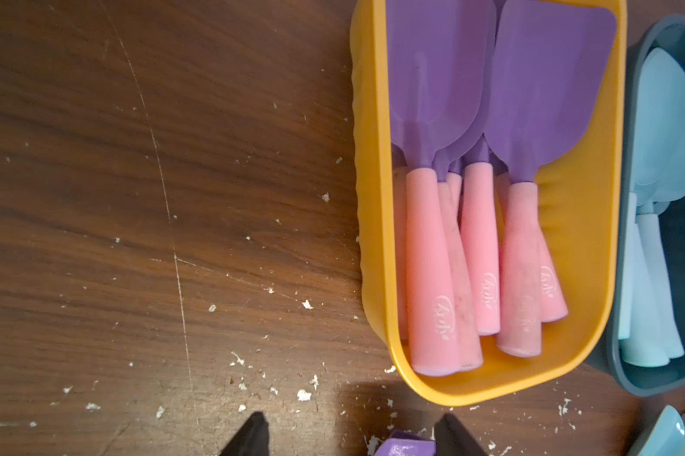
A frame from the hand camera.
Input: Treating the picture as a map oriented with north at the top, which is further south: the purple shovel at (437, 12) or the pink handle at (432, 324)?
Options: the purple shovel | the pink handle
Output: the pink handle
Input: Scrolling through this picture from its upper end, which of the purple shovel or the pink handle do you come across first?
Options: the pink handle | the purple shovel
Output: the purple shovel
Input: Which half of the photo, left or right, would you crop off to get rid of the part of the yellow box at (580, 181)?
Options: left | right
Output: right
